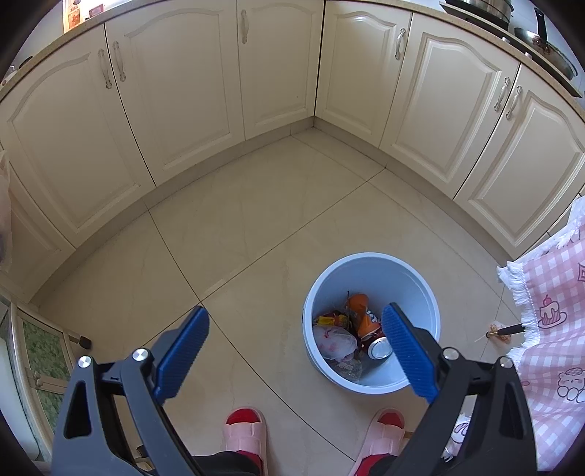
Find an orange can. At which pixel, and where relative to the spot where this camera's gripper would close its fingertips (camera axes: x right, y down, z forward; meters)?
(360,314), offset (0.146, 0.118, 0.335)

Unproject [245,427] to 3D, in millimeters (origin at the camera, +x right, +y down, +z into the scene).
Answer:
(-113, 423, 388)

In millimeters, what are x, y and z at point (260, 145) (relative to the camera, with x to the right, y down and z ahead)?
(-162, -481, 1004)

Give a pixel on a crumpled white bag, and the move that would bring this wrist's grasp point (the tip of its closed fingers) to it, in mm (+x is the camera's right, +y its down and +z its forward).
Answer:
[335, 342], offset (88, 175, 320)

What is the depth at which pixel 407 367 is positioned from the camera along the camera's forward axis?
0.083 metres

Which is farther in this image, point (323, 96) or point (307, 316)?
point (323, 96)

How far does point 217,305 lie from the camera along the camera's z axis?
1.950 feet

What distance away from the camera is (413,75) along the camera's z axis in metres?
0.571

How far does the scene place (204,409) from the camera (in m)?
0.431

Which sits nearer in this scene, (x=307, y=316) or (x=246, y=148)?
(x=307, y=316)

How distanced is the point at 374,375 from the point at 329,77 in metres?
1.170

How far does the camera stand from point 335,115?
98.9 centimetres

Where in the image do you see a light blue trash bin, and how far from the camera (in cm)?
[398, 269], 39.5 cm

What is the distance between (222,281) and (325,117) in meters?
0.951

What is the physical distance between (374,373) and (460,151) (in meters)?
0.802

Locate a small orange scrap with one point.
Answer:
(505,337)

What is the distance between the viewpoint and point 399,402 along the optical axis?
0.449m

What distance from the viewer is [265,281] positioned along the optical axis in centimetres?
64.2

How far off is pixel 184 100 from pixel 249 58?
0.950 feet

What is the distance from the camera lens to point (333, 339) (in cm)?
46.0

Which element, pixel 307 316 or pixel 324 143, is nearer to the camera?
pixel 307 316
